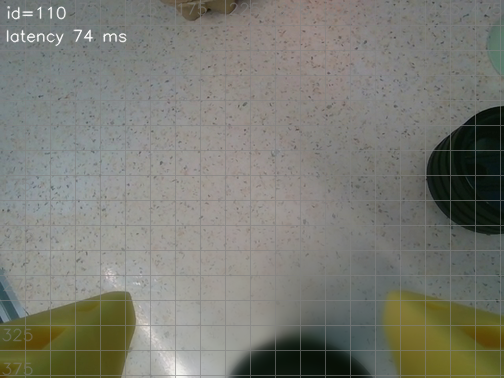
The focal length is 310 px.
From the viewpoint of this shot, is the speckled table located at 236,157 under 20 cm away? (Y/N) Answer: N
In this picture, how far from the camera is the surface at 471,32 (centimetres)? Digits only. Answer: 30.6
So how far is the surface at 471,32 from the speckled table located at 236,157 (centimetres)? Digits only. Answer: 26.7
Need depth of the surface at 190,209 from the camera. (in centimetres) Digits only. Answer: 29.7
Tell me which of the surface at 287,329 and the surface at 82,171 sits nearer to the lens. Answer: surface at 287,329
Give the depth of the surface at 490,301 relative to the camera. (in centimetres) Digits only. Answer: 24.2
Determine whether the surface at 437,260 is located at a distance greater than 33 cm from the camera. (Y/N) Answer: N
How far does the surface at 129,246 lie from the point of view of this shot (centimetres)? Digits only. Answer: 29.6
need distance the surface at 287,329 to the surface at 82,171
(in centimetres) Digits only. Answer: 26.0
